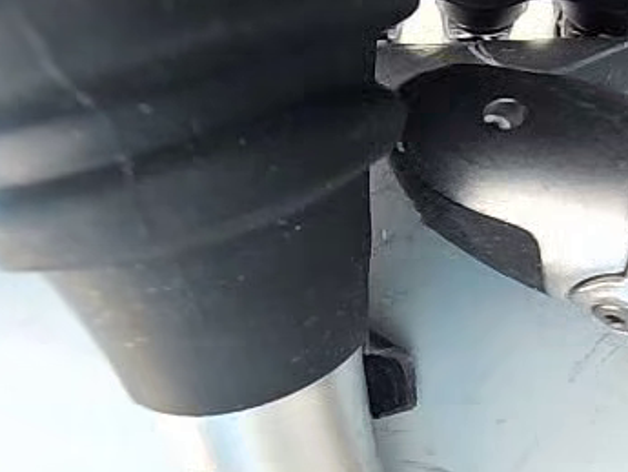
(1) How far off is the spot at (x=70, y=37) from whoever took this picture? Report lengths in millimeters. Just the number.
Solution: 46
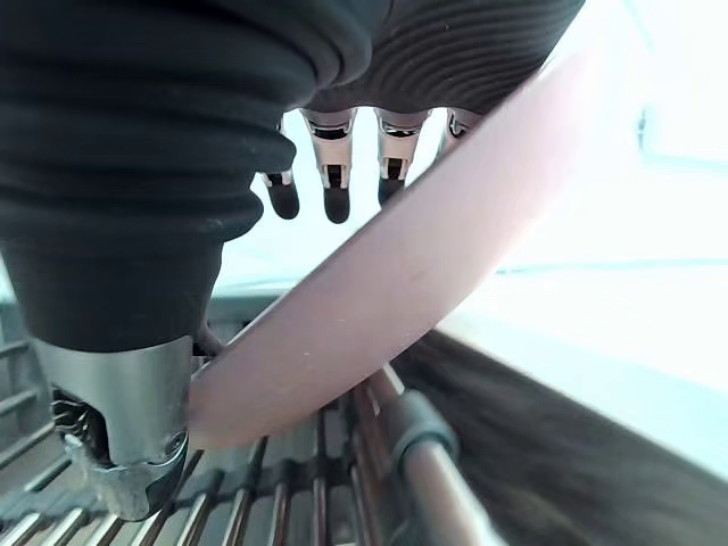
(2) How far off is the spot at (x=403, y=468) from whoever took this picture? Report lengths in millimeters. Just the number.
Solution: 73
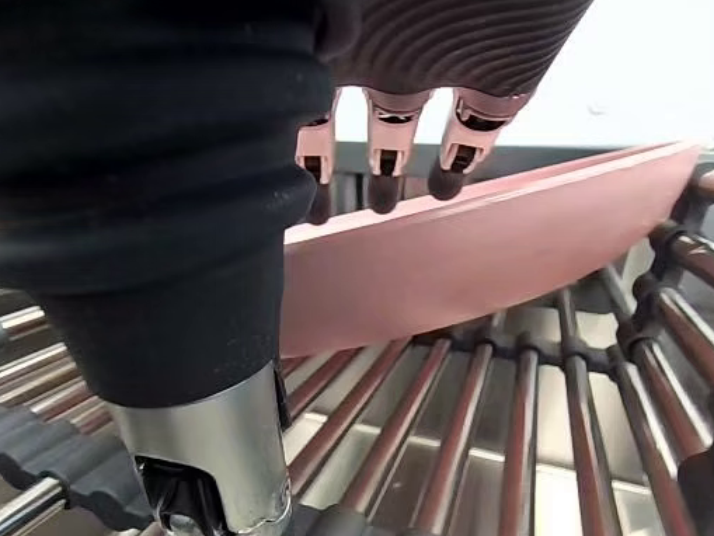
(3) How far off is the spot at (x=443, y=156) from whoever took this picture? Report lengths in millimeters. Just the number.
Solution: 146
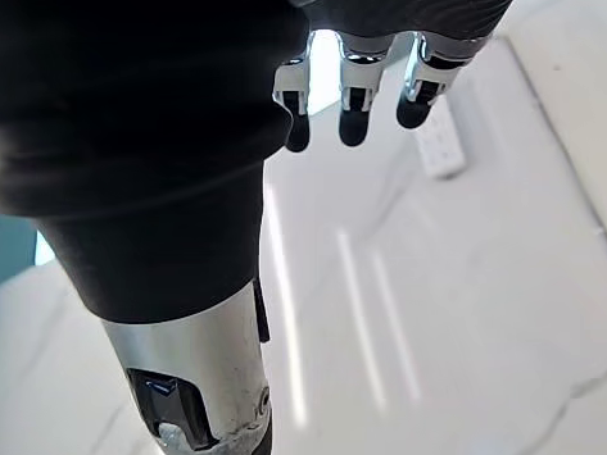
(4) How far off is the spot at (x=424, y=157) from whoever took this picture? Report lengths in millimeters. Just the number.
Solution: 746
